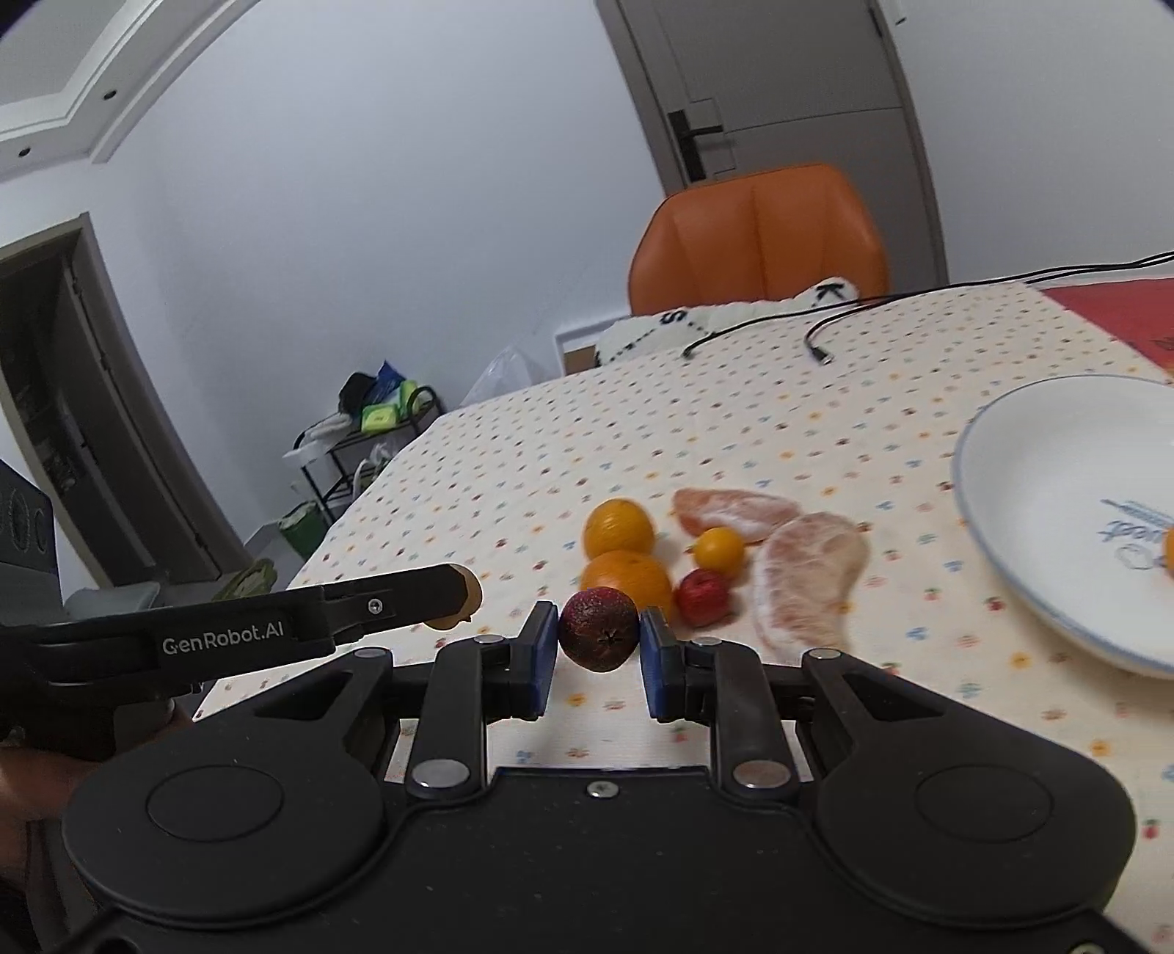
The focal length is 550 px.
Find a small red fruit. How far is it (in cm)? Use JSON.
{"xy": [703, 595], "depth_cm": 22.3}
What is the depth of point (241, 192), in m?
1.594
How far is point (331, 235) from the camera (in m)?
1.681
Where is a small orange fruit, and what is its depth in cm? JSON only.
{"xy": [720, 550], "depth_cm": 24.1}
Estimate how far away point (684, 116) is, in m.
1.377
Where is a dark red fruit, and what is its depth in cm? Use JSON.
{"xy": [599, 630], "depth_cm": 13.1}
